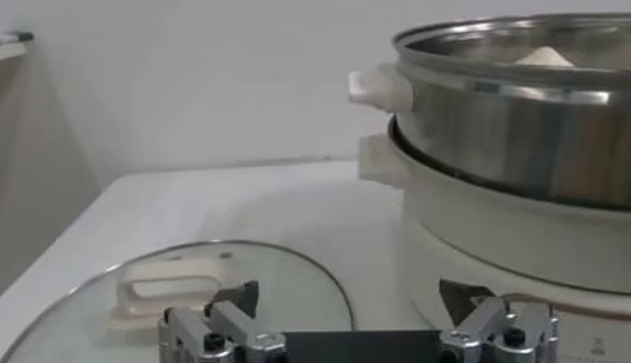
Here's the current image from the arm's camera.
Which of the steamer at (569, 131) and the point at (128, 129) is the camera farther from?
point at (128, 129)

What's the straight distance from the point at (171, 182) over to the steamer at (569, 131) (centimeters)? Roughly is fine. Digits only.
58

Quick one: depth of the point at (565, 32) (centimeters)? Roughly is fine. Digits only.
44

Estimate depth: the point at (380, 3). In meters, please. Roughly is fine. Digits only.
0.64

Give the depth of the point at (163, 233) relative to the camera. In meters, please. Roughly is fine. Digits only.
0.55

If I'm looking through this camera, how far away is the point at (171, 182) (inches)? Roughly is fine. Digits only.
27

